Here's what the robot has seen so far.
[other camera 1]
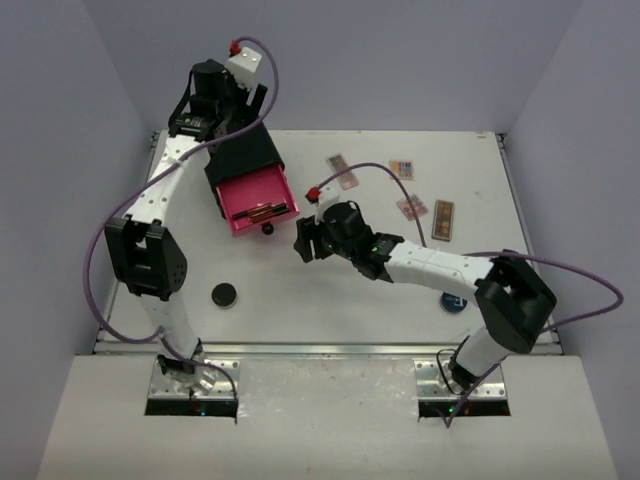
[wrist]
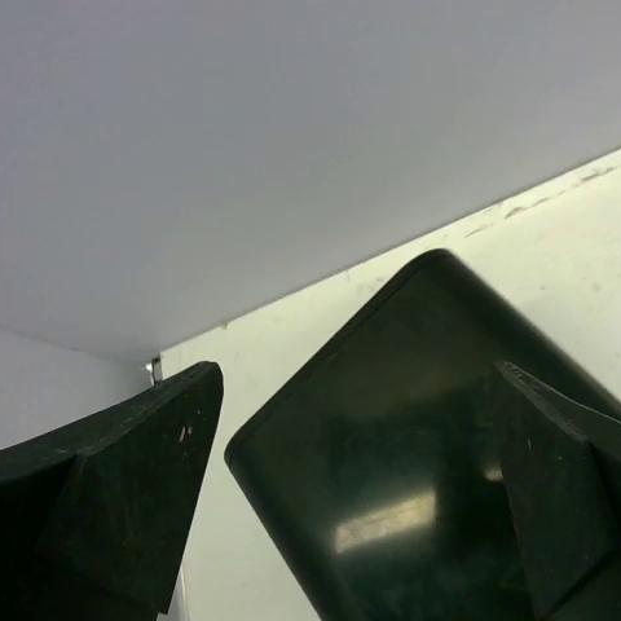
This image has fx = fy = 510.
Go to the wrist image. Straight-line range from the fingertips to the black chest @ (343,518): 0.142 metres.
